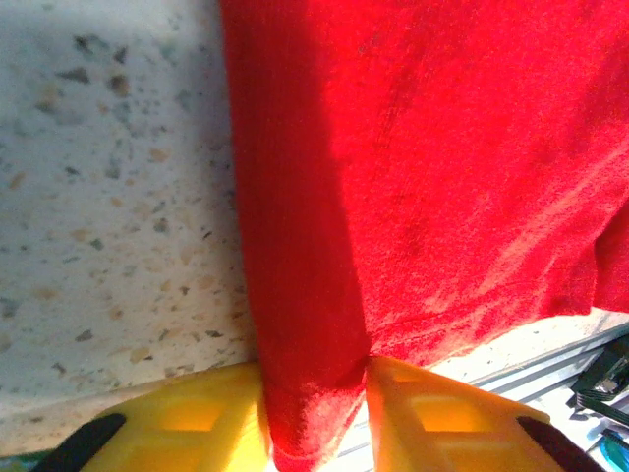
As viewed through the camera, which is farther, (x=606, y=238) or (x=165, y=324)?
(x=606, y=238)

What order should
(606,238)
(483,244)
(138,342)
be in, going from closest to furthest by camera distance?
1. (138,342)
2. (483,244)
3. (606,238)

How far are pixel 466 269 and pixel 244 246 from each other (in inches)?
2.39

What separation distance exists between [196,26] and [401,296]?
0.069 meters

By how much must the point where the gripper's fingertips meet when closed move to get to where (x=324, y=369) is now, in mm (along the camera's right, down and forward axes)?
(1, -6, -11)

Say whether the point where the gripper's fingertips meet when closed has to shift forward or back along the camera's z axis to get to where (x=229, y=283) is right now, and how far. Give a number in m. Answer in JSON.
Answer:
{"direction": "back", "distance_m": 0.023}

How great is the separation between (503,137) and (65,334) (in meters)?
0.088

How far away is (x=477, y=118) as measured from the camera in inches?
2.81

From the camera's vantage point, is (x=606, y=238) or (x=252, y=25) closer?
(x=252, y=25)

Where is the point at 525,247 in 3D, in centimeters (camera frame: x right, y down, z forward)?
(6.0, 0.3, 10.9)

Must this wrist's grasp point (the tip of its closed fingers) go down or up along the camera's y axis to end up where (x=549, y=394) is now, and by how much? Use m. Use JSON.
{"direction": "down", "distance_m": 0.073}

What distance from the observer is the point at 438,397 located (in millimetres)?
70

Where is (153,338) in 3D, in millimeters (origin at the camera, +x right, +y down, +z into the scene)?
(-29, 19, 69)

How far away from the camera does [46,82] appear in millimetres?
41

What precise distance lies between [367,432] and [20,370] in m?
0.119

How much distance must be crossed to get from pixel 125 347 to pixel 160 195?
1.22 inches

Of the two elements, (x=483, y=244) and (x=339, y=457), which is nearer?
(x=483, y=244)

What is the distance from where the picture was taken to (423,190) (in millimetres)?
74

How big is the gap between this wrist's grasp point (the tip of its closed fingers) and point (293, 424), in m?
0.012

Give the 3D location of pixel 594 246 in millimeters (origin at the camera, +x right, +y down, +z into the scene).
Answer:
(100, 4, 136)

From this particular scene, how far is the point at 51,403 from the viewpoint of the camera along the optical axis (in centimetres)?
6.7

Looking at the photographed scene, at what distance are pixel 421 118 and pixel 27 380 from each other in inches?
3.09

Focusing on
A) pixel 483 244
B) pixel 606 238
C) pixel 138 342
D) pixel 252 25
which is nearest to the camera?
pixel 252 25

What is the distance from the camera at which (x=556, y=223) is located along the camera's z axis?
111 millimetres

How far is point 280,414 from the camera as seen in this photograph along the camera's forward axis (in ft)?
0.283

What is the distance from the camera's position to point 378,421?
0.077 meters

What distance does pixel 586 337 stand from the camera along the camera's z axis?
0.699 feet
